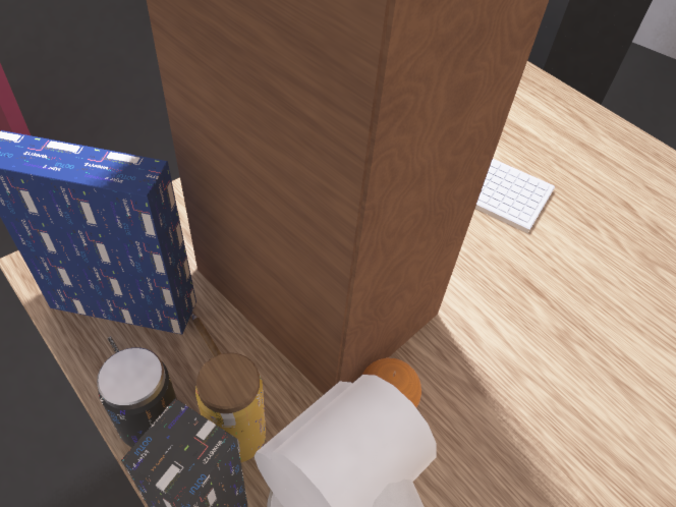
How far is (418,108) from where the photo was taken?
455 millimetres

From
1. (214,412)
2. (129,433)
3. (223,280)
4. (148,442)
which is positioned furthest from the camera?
(223,280)

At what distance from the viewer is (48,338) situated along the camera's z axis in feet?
2.661

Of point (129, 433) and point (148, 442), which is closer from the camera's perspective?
point (148, 442)

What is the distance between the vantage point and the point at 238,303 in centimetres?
84.3

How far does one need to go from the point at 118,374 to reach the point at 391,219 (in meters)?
0.350

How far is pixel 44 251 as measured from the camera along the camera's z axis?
2.409 feet

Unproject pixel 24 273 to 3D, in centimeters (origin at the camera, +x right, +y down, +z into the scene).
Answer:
(-46.3, 2.9, 87.7)

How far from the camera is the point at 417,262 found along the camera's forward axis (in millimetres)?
671

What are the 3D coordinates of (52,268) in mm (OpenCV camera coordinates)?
(-366, 19, 759)

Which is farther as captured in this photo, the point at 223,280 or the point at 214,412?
the point at 223,280

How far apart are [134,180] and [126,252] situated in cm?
11.0

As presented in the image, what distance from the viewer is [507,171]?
42.16 inches

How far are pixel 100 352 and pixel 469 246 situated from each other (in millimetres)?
584

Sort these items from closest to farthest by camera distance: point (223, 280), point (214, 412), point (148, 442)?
point (148, 442) < point (214, 412) < point (223, 280)

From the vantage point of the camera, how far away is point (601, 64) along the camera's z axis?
5.785ft

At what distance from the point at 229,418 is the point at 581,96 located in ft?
3.458

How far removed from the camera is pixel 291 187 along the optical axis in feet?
1.827

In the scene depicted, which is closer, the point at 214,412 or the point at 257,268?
the point at 214,412

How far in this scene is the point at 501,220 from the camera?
1.009 m

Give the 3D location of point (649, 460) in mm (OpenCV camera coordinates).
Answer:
(403, 268, 755)

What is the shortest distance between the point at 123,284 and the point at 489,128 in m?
0.487

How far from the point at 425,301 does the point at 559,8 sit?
0.993m
